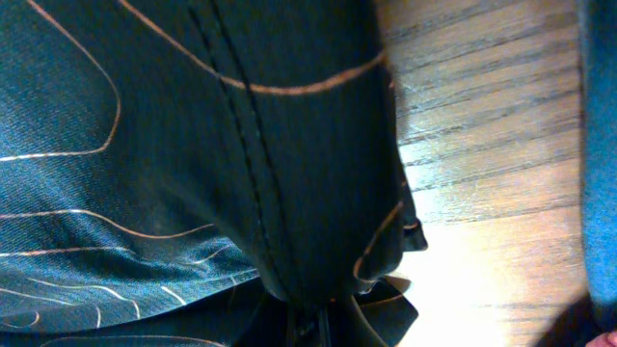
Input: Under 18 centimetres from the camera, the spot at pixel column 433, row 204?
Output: Yep
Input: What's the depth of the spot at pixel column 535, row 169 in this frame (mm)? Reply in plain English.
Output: The camera sees the spot at pixel column 535, row 169 at a depth of 69 millimetres.
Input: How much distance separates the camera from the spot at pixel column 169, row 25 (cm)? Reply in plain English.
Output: Looking through the camera, the spot at pixel column 169, row 25 is about 4.9 centimetres away.
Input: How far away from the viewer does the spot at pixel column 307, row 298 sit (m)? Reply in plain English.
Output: The range from the camera to the spot at pixel column 307, row 298 is 0.080 metres.
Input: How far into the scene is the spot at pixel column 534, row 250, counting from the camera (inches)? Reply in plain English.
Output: The distance from the camera to the spot at pixel column 534, row 250 is 3.6 inches.
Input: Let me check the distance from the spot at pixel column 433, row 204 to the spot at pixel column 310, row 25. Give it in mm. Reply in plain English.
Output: The real-world distance between the spot at pixel column 433, row 204 and the spot at pixel column 310, row 25 is approximately 53 millimetres.
